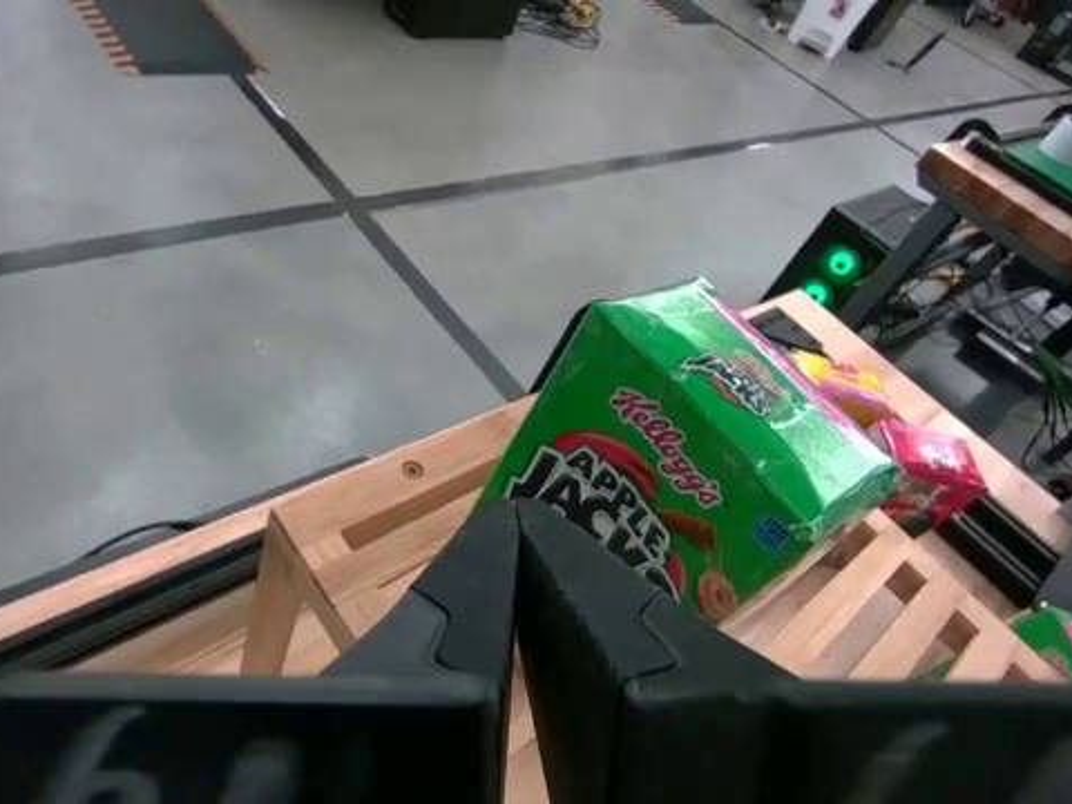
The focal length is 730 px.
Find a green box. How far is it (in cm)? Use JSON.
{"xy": [684, 445], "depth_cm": 16.2}
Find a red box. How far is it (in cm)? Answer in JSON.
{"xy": [943, 483], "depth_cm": 47.5}
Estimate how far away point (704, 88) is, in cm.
377.2
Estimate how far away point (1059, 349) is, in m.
2.291
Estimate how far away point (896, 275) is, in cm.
152.4
